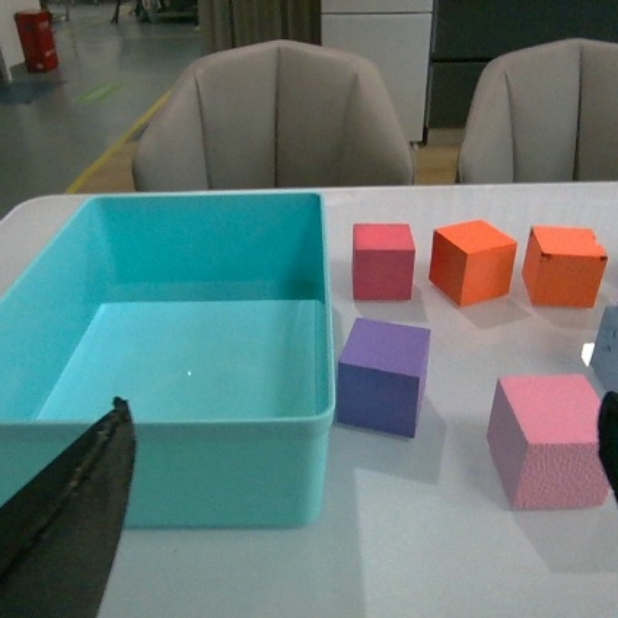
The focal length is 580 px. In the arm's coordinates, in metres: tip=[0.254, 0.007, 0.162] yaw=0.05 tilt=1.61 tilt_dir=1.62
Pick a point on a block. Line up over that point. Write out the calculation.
Block: pixel (545, 414)
Going straight down, the gripper lands: below the image
Offset right in the image ≈ 0.149 m
Offset up in the image ≈ 0.197 m
Image right, in the arm's axes = (cos(yaw), sin(yaw)) = (cos(0.05), sin(0.05)) = (0.999, 0.050)
Image up, in the arm's axes = (-sin(yaw), cos(yaw)) = (-0.050, 0.999)
Move = offset right * image right + offset up * image up = 0.149 * (0.999, 0.050) + 0.197 * (-0.050, 0.999) = (0.139, 0.204) m
Goal = tip + move = (0.254, 0.007) + (0.139, 0.204) = (0.393, 0.211) m
Distance to move = sqrt(0.139^2 + 0.204^2) = 0.247 m
Lined up to begin with (within 0.02 m)? 0.247 >= 0.02, so no
